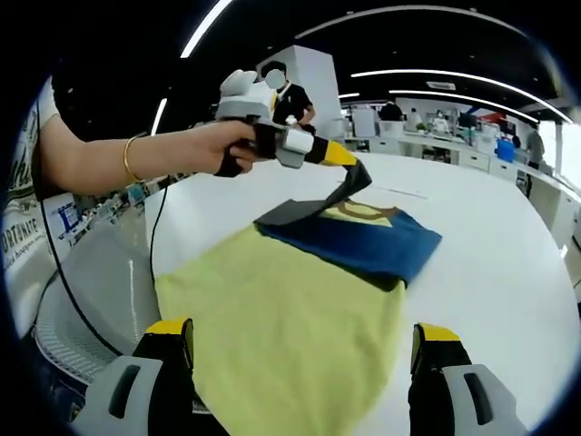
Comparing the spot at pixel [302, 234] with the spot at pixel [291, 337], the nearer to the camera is the spot at pixel [291, 337].
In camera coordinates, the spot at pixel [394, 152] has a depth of 208 cm.
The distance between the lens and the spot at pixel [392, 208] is 37 cm.
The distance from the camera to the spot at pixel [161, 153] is 17 cm.
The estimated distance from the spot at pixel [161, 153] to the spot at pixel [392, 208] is 41 cm.
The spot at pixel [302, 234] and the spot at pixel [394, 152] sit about 237 cm from each other.
